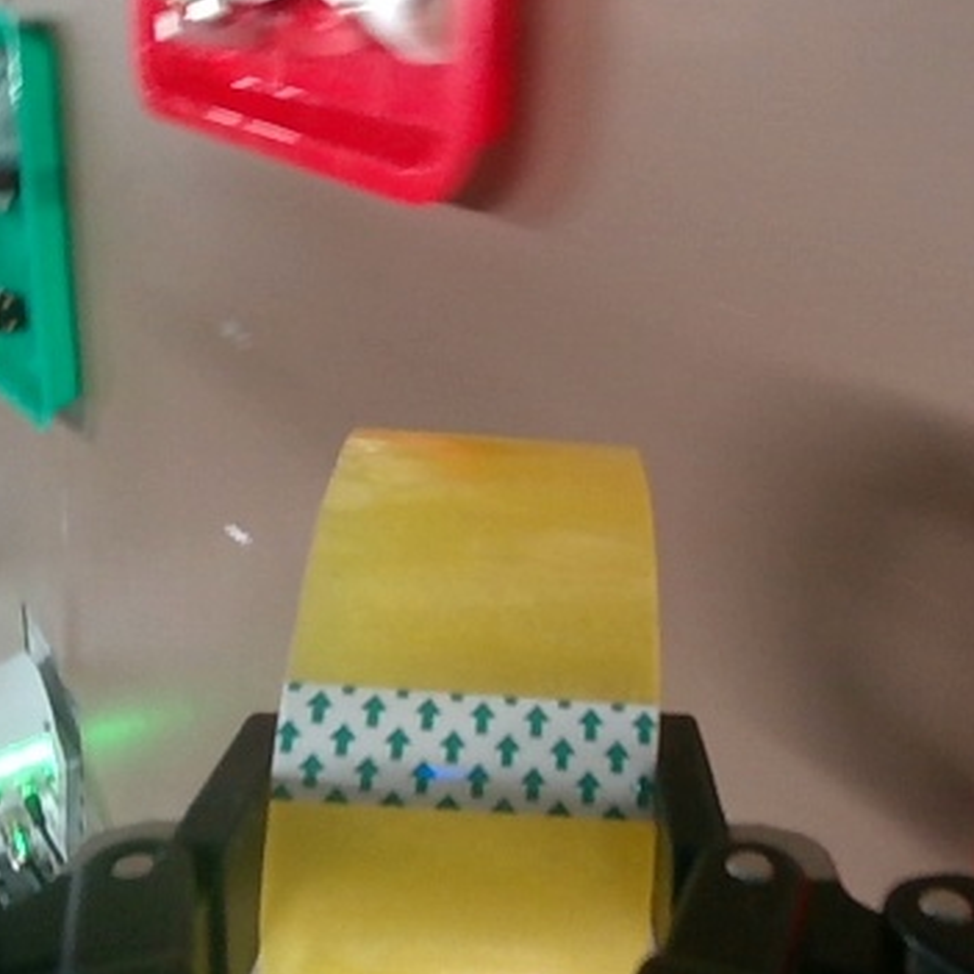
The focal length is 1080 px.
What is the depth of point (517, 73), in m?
0.39
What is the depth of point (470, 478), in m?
0.16
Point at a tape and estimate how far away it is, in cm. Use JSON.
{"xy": [475, 559], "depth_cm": 14.7}
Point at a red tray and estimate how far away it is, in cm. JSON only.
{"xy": [292, 84], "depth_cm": 51.8}
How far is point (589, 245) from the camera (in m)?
0.37
